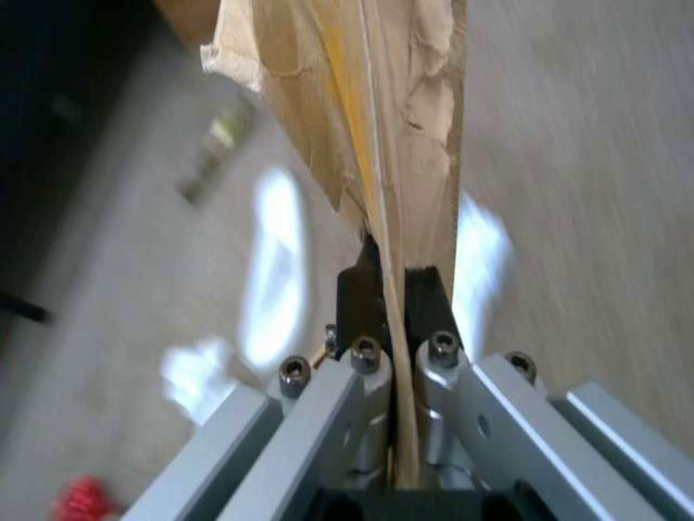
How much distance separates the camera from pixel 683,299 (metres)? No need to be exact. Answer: 0.33 metres
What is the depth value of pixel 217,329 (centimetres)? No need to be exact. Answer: 55 centimetres
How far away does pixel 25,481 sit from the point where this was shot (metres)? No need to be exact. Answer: 0.59 metres
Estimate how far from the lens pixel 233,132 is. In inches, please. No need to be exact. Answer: 28 inches
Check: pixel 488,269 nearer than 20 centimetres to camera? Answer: no
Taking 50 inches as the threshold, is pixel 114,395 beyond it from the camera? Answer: no
